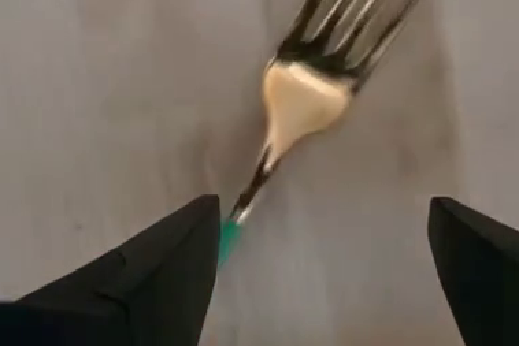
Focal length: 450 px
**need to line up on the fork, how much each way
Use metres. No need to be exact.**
0.00 m right; 0.04 m up

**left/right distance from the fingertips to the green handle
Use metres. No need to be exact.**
0.03 m left

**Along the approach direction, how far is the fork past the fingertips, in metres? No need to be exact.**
0.03 m

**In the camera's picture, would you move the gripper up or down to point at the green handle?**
Down

